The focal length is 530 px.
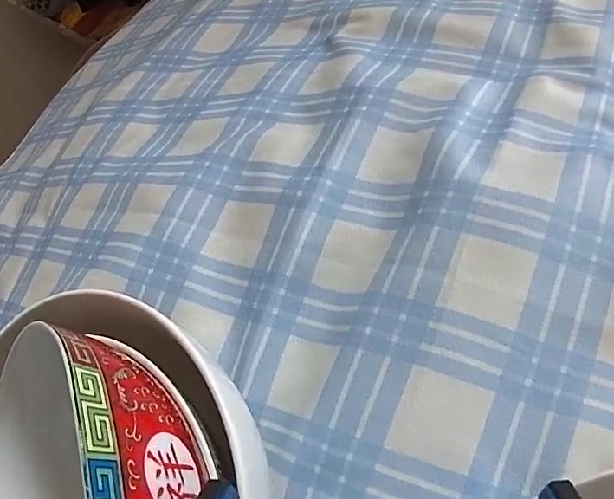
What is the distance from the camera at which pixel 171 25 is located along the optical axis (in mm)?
416

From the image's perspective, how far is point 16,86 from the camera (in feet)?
3.360

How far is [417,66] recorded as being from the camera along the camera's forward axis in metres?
0.255

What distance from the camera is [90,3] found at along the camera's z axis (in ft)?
3.051

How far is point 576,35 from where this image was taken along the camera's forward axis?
0.235 m

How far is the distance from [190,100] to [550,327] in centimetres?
24.4

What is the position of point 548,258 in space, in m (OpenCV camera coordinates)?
(0.084, 0.001, 0.174)

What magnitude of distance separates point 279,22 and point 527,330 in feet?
0.874

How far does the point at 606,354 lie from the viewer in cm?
15.3

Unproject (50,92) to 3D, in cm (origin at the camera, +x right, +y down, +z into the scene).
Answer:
(-59.7, -38.3, 110.6)

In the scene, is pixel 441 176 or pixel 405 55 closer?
pixel 441 176

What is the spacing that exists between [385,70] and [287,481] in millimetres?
197

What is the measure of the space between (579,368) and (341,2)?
26.9 cm

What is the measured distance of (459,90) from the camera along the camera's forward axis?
236 mm

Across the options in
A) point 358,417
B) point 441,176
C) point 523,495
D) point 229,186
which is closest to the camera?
point 523,495

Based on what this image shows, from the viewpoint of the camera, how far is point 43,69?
106.9 cm

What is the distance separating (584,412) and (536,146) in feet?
0.358

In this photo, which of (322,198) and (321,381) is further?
(322,198)

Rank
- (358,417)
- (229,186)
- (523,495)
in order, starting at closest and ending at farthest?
1. (523,495)
2. (358,417)
3. (229,186)

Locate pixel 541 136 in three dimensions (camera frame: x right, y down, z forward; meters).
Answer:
(0.094, -0.050, 0.204)

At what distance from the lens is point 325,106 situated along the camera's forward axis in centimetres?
25.8

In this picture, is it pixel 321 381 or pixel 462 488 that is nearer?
pixel 462 488

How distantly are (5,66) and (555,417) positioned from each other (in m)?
1.214
